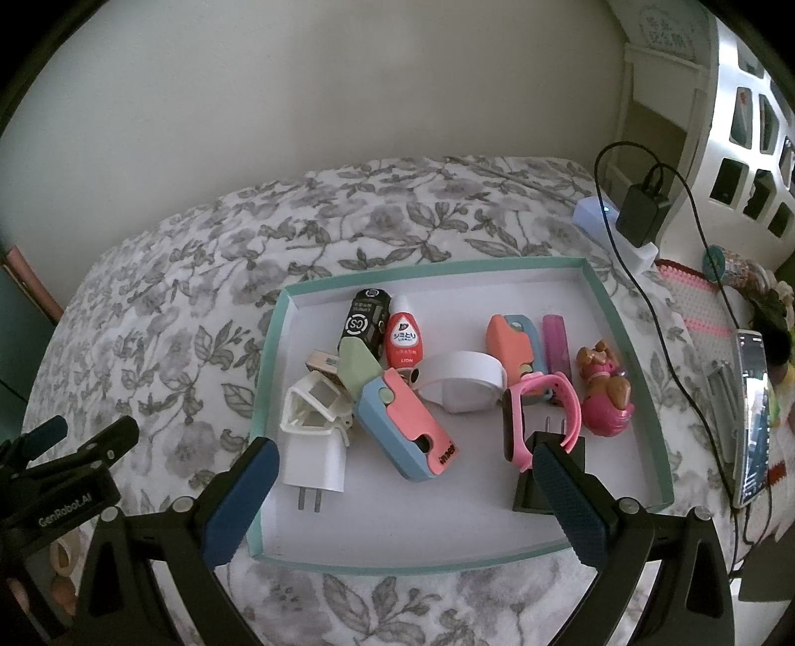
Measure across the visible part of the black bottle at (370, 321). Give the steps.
True span ≈ 3.2 cm
Endpoints: (346, 316), (386, 325)
Span in pixels = √((386 − 346)² + (325 − 316)²) = 41 px
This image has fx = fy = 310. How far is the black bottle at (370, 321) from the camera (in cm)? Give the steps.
Distance from the camera = focal length × true span / span in pixels = 310 × 3.2 / 41 = 24.2 cm
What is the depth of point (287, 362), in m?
0.259
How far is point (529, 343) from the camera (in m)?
0.218
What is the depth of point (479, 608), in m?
0.143
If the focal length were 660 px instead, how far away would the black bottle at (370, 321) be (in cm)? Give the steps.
Distance from the camera = focal length × true span / span in pixels = 660 × 3.2 / 41 = 51.5 cm
